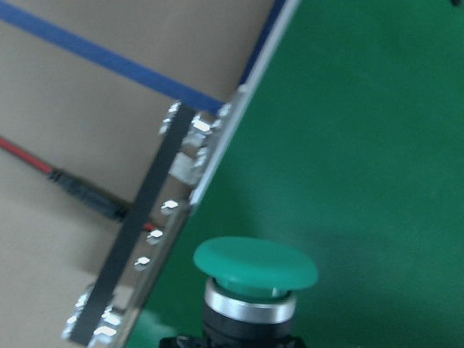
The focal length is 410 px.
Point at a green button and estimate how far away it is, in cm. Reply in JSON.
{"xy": [254, 268], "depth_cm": 13.0}
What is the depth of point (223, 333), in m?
0.13
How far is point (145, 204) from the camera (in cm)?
19.5
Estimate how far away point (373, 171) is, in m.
0.18
